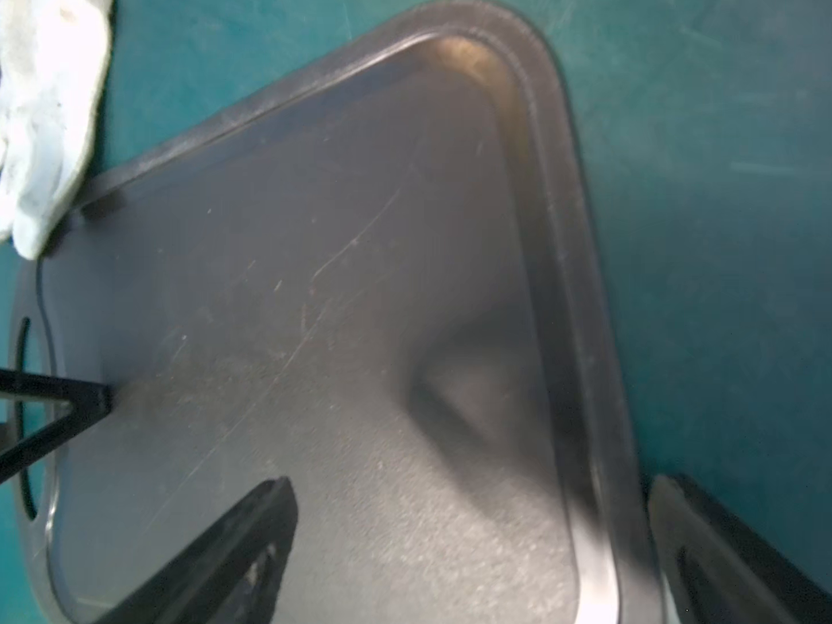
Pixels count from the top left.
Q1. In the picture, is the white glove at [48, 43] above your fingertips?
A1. Yes.

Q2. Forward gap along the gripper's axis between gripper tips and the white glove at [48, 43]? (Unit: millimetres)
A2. 154 mm forward.

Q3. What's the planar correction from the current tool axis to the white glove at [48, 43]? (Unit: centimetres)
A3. The sideways and vertical offset from the gripper's axis to the white glove at [48, 43] is 21 cm left and 11 cm up.

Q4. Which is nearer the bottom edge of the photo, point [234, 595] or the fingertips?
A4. Point [234, 595] is nearer the bottom of the photo than the fingertips.

